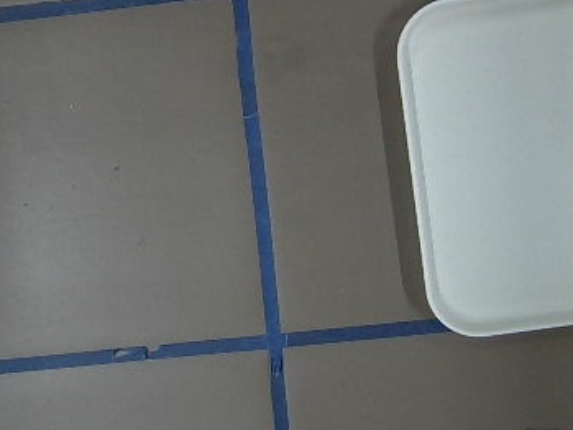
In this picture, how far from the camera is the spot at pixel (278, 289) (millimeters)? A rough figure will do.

It's 522 millimetres away.

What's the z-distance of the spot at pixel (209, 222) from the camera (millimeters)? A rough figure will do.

I'd say 513 millimetres.

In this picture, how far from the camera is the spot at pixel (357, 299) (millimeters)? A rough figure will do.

I'd say 524 millimetres.

